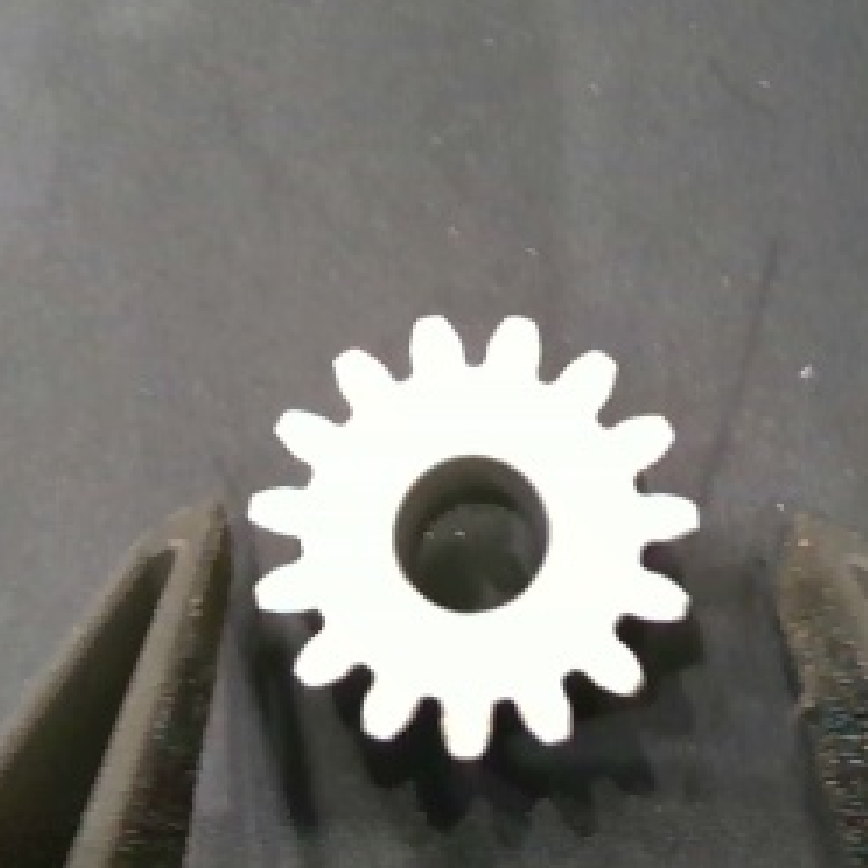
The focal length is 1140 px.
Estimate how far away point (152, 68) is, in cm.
13.9
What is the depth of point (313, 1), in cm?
13.8
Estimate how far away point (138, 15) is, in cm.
13.9
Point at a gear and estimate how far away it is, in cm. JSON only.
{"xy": [460, 435], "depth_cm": 11.1}
